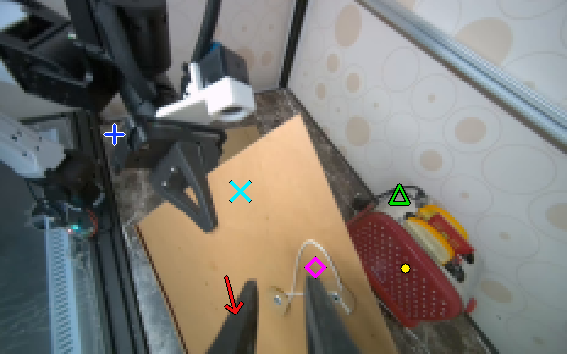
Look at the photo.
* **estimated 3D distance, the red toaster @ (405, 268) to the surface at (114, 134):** 0.863 metres
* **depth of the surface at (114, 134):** 0.608 metres
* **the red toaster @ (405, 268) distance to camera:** 0.436 metres
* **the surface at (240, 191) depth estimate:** 0.169 metres
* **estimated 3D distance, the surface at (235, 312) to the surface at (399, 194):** 0.554 metres
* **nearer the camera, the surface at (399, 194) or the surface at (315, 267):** the surface at (315, 267)
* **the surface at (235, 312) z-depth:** 0.072 metres
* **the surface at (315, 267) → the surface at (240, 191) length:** 0.082 metres
